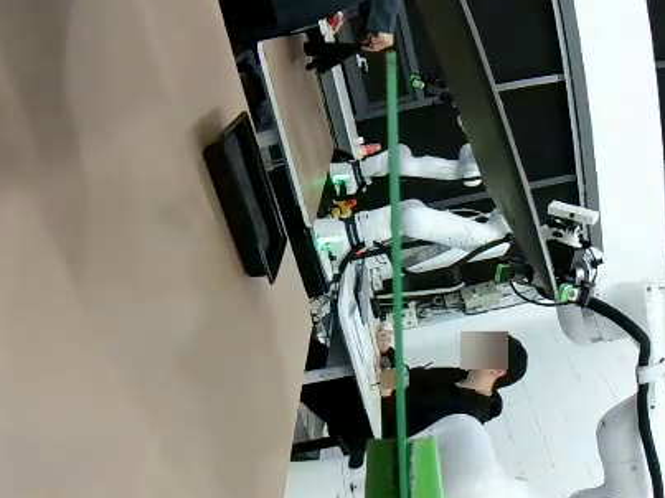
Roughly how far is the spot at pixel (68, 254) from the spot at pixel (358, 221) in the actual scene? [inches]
About 64.8 inches apart.
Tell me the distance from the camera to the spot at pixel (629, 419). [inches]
The spot at pixel (629, 419) sits about 36.4 inches away.
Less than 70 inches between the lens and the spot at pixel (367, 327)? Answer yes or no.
No.
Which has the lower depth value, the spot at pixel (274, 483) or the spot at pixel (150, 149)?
The spot at pixel (150, 149), it seems.
